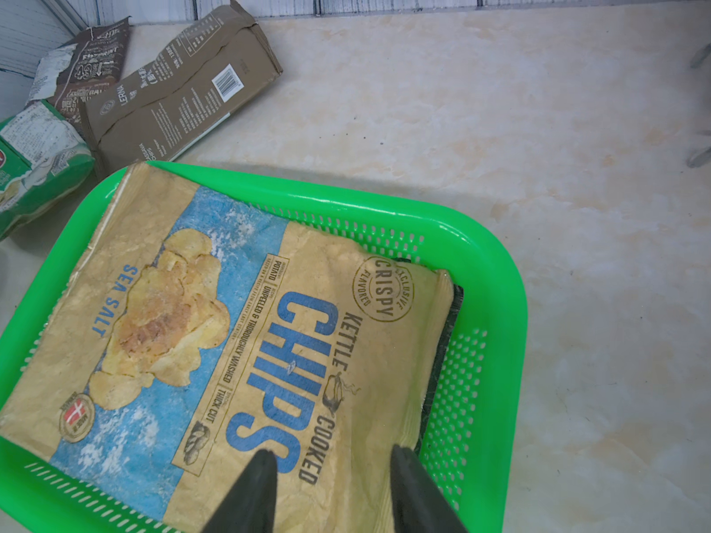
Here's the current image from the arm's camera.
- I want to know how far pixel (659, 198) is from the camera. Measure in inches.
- 11.5 in
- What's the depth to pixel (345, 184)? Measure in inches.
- 13.5 in
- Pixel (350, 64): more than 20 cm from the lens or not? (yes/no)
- Yes
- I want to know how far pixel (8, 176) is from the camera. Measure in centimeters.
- 38.2 cm
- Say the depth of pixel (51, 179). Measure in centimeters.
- 32.4 cm
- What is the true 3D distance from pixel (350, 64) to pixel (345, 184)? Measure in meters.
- 0.175 m
